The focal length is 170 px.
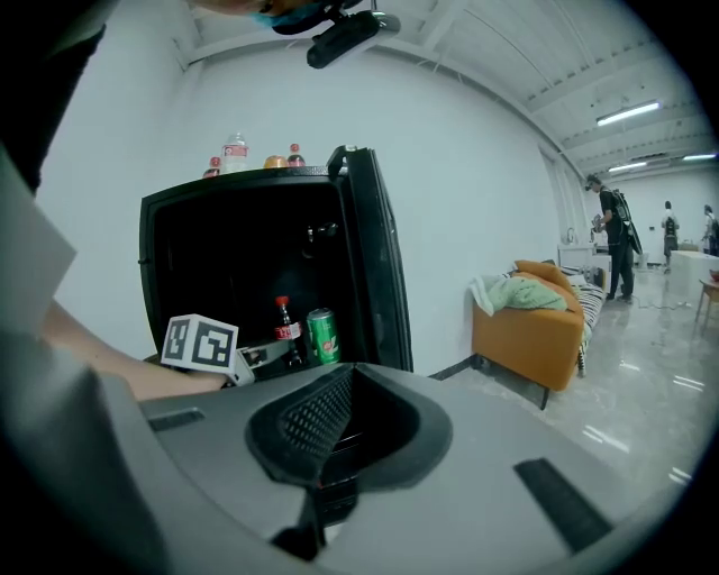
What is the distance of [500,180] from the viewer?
108.8 centimetres

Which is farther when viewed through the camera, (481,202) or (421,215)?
(481,202)

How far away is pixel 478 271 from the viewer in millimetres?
1027

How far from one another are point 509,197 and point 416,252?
3.958 ft

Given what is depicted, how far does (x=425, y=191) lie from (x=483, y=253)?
60.6 centimetres

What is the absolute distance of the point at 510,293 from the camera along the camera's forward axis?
2.367 feet

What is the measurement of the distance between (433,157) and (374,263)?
113.3 cm

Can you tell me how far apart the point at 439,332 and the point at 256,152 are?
1.46 metres

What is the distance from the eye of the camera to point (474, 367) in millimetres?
1038

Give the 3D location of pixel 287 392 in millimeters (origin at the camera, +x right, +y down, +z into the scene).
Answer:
(-35, 53, 70)

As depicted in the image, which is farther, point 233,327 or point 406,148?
point 406,148

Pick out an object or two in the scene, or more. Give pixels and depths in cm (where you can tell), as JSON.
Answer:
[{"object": "fridge door", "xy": [376, 270], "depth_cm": 23.9}, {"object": "orange sofa", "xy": [539, 327]}, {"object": "open black fridge", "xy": [226, 257]}]

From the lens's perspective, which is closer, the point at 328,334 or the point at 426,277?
the point at 328,334

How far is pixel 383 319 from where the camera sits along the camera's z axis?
0.24 meters

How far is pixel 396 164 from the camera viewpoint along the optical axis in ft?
2.79

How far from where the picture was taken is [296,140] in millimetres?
708

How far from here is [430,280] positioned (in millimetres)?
932

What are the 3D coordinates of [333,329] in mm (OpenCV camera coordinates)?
(-55, 97, 343)
